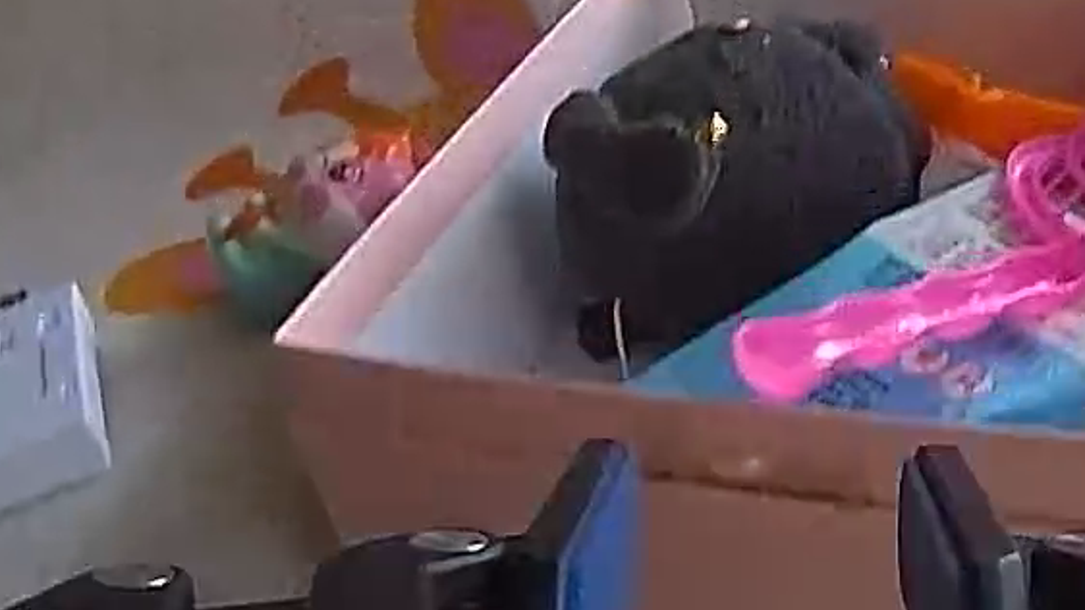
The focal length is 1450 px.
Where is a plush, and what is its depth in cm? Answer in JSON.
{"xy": [724, 168], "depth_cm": 29.5}
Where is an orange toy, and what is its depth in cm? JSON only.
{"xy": [985, 101], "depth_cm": 33.7}
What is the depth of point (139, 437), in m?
0.35
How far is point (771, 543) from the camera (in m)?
0.23
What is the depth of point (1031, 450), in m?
0.20
